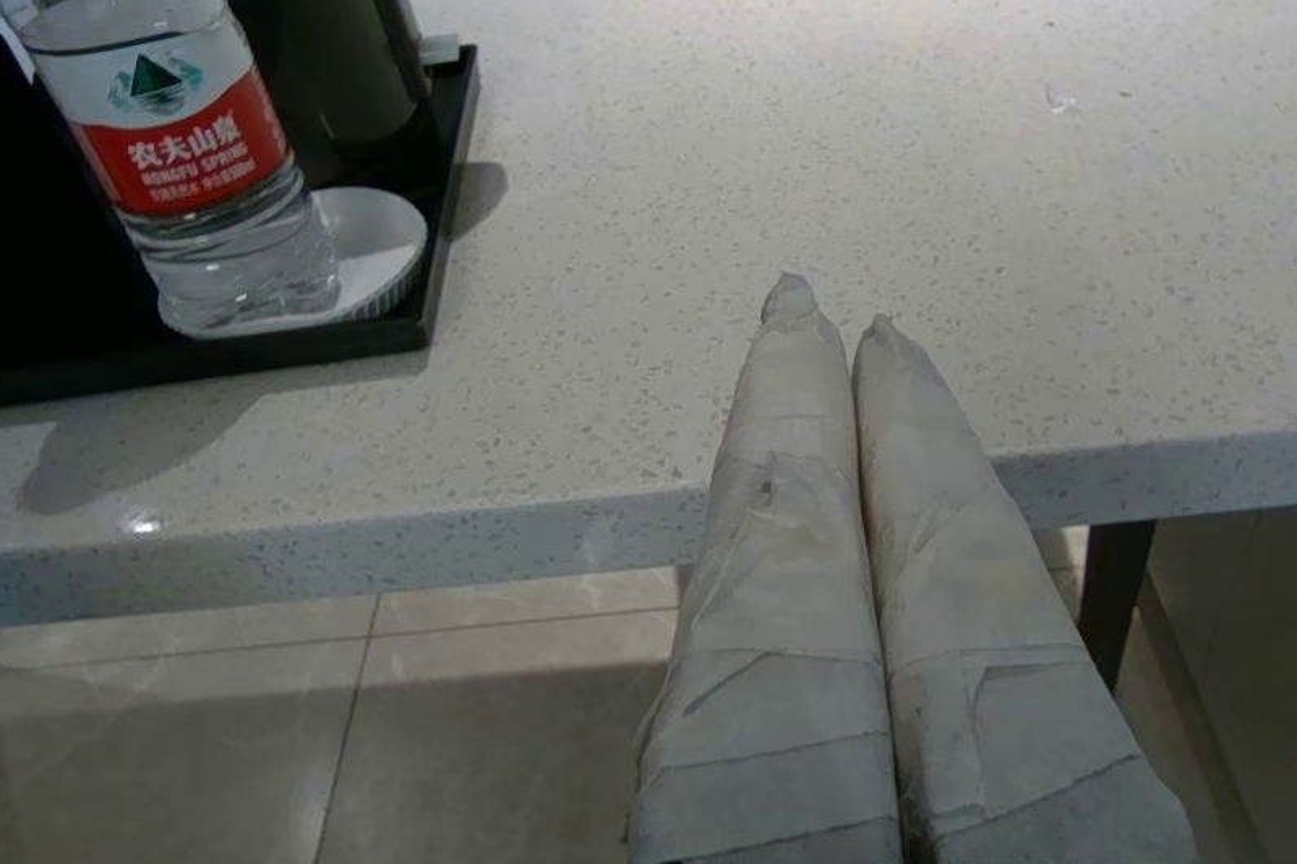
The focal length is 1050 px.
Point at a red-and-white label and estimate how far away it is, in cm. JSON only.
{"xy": [166, 104], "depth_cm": 33.0}
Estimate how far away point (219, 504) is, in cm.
34.1
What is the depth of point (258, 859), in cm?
118.3
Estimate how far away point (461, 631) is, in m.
1.38
